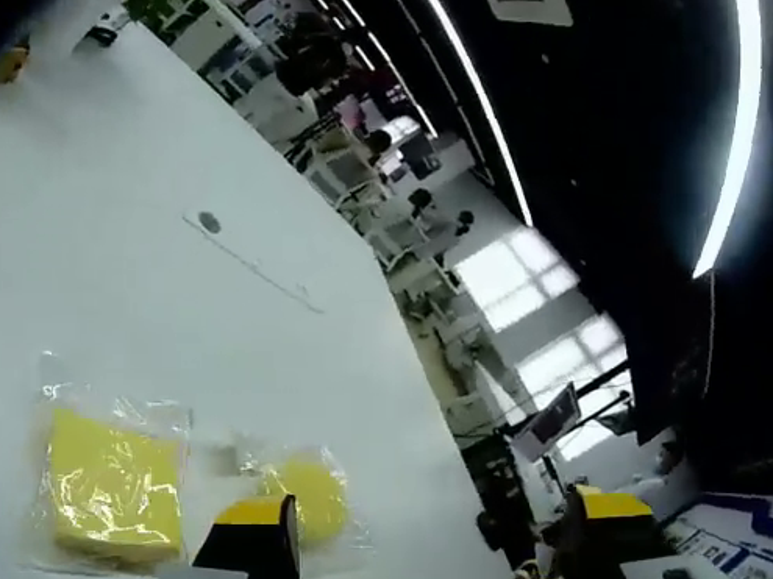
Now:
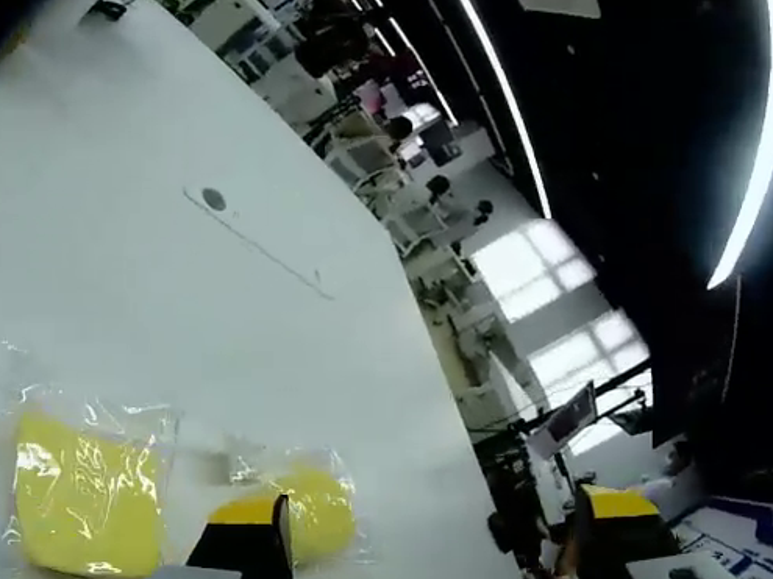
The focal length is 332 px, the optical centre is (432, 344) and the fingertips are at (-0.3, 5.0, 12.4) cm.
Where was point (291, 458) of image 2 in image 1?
[288, 452]
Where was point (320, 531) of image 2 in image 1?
[318, 514]
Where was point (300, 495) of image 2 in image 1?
[299, 482]
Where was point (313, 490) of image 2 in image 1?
[309, 481]
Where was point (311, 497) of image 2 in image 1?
[308, 486]
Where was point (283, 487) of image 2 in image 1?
[285, 481]
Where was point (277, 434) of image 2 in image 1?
[276, 432]
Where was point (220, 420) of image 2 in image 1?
[228, 417]
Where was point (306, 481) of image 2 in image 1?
[303, 472]
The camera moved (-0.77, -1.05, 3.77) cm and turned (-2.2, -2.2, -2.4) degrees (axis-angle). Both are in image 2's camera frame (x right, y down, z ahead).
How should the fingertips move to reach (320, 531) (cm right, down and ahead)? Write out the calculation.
In image 1: (318, 514)
Lens distortion: too large to triangulate
Depth by eye ≈ 21.0 cm
Right of the camera ≈ -8.4 cm
Down from the camera ≈ 14.1 cm
Offset = (right, down, depth) − fingertips = (-8.4, 14.1, 21.0) − (-0.3, 5.0, 12.4) = (-8.1, 9.1, 8.6) cm
If I closed now, would that point be between the fingertips? no
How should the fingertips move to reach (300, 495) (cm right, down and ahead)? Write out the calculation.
In image 1: (299, 482)
Lens distortion: noticeable, but triangulation still works here
Corrected for the turn = (299, 482) rotated by (2.2, 2.2, 2.4) degrees = (310, 460)
Shift in y = 460 − 495 = -35 px
Pixels from centre = 460 − 344 = 116 px
Depth = (focal length × move down − pixels from centre × move ahead) ÷ shift = (332 × (-1.05) − 116 × 3.77) ÷ (-35) = (-348.6 − 437.32) ÷ (-35) = -785.92 ÷ (-35) = 22.5 cm
Right of the camera ≈ -10.3 cm
Down from the camera ≈ 11.8 cm
Offset = (right, down, depth) − fingertips = (-10.3, 11.8, 22.5) − (-0.3, 5.0, 12.4) = (-10.0, 6.8, 10.1) cm
If I closed now, would that point be between the fingertips? no
